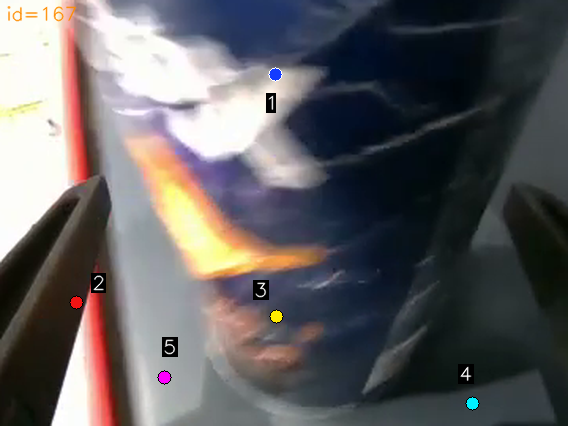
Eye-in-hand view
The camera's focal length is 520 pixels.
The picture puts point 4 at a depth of 7 inches.
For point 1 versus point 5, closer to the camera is point 1.
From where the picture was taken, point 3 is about 4 inches away.
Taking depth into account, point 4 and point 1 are 6 inches apart.
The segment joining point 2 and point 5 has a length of 3 inches.
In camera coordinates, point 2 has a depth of 4 inches.
